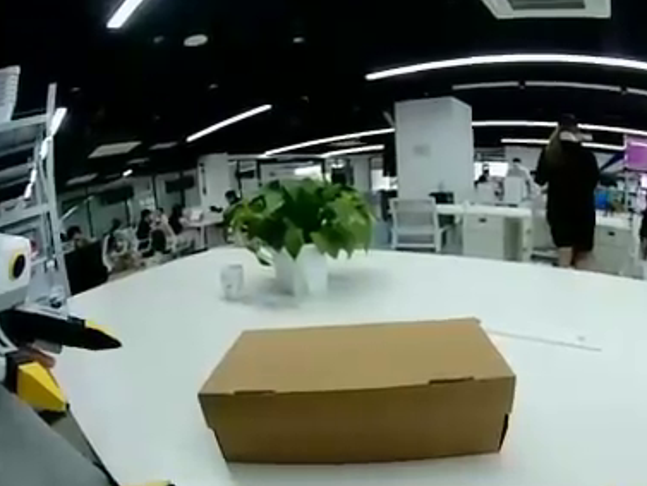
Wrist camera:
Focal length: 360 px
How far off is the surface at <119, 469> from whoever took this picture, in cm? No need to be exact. Roughly 31 cm.
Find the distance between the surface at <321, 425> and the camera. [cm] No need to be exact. Roughly 30 cm.
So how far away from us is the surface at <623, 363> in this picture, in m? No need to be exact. Roughly 0.39 m.
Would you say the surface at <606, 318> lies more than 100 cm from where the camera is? Nope.
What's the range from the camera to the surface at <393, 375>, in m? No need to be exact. Roughly 0.30 m.
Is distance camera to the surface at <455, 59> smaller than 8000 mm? Yep.
